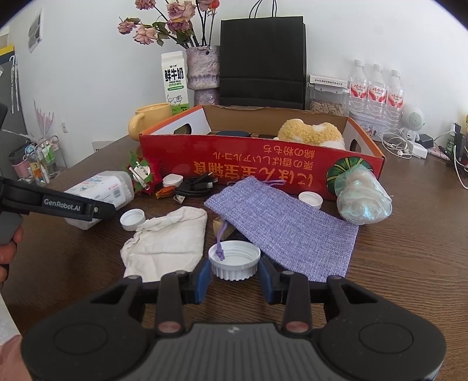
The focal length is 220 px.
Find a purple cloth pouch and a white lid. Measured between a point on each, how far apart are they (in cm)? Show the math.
Purple cloth pouch: at (312, 243), depth ~ 19.4 cm
White lid: at (312, 199), depth ~ 24.4 cm
Offset in the image plane ~ 4.9 cm
Depth offset = 24.4 - 19.4 = 5.0 cm
Distance = sqrt(offset in the image plane**2 + depth offset**2) = sqrt(4.9**2 + 5.0**2) = 7.0 cm
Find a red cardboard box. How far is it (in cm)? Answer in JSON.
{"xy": [307, 167], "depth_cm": 23.8}
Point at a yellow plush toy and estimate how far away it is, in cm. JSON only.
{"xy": [322, 135], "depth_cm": 28.0}
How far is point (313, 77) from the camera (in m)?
0.437
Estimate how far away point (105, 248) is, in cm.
20.1
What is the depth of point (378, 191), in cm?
18.2
